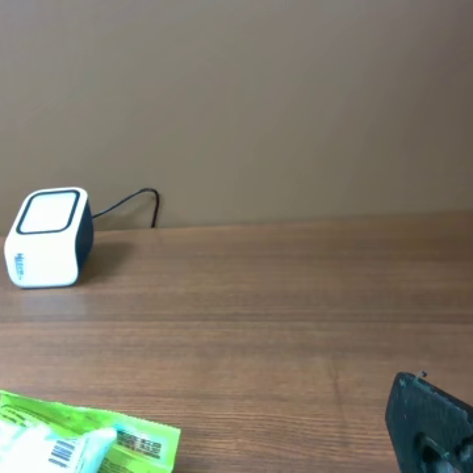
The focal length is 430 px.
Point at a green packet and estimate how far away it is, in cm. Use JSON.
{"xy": [141, 453], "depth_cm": 26.5}
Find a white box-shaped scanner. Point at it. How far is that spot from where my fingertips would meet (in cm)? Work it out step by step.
Where the fingertips would meet: pixel (181, 391), depth ≈ 9.5 cm
White box-shaped scanner: pixel (50, 234), depth ≈ 50.4 cm
Forward = object depth − fingertip depth = 50.4 − 9.5 = 40.9 cm
Right of the fingertips ≈ -15.6 cm
Down from the fingertips ≈ -3.5 cm
Distance = √(forward² + right² + down²) = √(40.9² + (-15.6)² + (-3.5)²) = 43.9 cm
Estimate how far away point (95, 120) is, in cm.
58.6
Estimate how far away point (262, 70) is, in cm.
53.2
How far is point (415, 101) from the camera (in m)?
0.528
